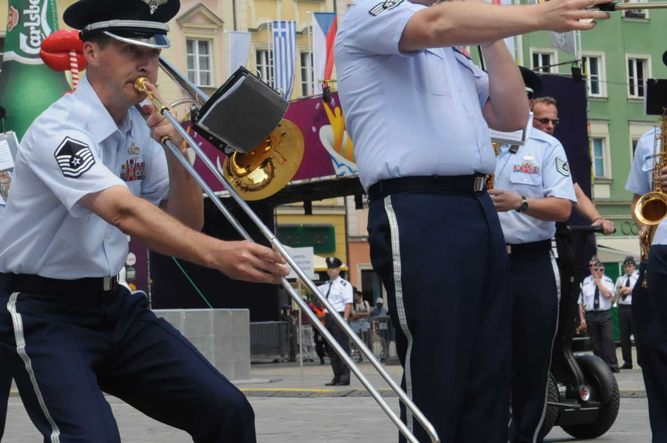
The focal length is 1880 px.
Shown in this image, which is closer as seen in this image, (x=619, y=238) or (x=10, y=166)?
(x=10, y=166)

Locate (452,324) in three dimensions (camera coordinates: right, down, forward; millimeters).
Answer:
(390, 338, 6158)

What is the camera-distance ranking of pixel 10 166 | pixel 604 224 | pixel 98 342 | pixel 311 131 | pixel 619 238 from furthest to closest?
pixel 619 238 > pixel 311 131 > pixel 604 224 > pixel 10 166 > pixel 98 342

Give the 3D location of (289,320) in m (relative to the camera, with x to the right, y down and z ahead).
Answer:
(-0.82, 1.81, 34.54)

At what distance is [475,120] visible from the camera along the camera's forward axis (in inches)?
249

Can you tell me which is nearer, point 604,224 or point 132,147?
point 132,147

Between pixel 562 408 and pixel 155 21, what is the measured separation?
276 inches

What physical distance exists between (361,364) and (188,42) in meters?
26.1

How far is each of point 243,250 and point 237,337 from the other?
2003cm

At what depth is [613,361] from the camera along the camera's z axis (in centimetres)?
2810

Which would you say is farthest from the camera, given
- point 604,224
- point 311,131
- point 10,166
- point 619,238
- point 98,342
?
point 619,238

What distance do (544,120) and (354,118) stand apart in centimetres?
477

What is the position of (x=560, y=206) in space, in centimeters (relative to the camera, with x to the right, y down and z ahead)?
(117, -8, 970)

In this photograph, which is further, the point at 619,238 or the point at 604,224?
the point at 619,238

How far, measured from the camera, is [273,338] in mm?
34020

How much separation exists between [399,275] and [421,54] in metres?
0.75

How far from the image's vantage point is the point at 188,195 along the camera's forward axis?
19.8ft

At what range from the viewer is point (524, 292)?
9.73 metres

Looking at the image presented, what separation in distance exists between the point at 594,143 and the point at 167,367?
5458 cm

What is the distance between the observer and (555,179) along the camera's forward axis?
10.2 metres

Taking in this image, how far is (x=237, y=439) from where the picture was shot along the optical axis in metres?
5.78

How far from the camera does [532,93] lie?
10713mm

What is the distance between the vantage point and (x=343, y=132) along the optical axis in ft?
99.4
